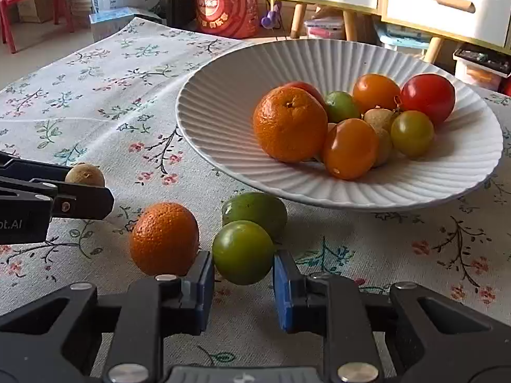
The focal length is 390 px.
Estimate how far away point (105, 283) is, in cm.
17.8
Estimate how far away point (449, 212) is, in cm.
20.1
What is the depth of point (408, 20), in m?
0.955
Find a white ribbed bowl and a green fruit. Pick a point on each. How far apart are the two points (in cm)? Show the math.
White ribbed bowl: pixel (214, 106), depth ≈ 24.6 cm
Green fruit: pixel (244, 247), depth ≈ 13.4 cm
Difference in the image plane ≈ 7.0 cm
Depth difference = 24.6 − 13.4 = 11.2 cm
Straight-line distance = √(difference in the image plane² + depth difference²) = √(7.0² + 11.2²) = 13.2 cm
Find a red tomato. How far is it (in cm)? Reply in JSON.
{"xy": [429, 94], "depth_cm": 22.0}
